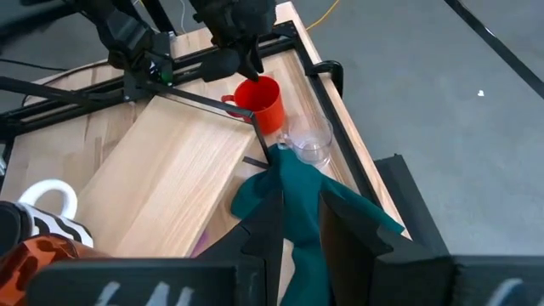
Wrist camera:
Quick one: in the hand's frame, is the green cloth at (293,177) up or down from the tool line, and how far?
down: 15.1 centimeters

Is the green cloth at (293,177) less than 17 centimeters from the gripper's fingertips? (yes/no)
no

